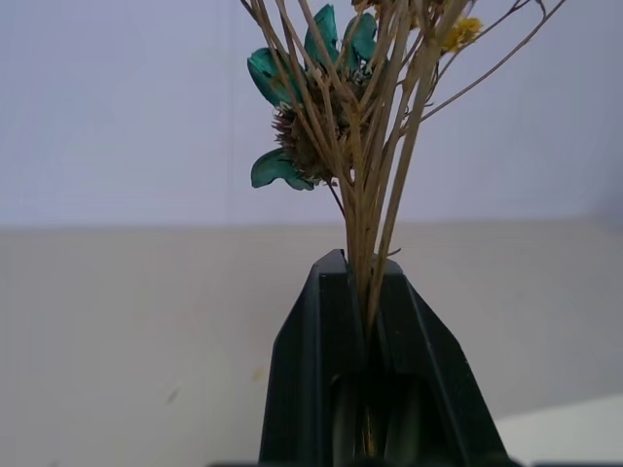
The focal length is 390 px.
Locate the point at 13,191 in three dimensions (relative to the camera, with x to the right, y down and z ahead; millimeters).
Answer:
(-408, -61, 513)

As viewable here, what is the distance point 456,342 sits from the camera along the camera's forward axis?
0.068m

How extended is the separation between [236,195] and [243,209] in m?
0.028

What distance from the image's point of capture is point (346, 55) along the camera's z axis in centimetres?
9.0

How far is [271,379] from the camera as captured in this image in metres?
0.065

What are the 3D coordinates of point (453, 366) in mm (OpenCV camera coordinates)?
(24, 22, 65)

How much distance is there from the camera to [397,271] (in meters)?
0.076

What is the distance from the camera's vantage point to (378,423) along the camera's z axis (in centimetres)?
7.0

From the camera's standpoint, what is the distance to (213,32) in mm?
485

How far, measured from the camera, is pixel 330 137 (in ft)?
0.278

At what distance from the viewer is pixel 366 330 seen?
70 millimetres

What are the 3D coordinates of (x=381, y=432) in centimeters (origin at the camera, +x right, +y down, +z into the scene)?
(1.3, 3.7, 7.0)

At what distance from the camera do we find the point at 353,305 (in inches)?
2.75
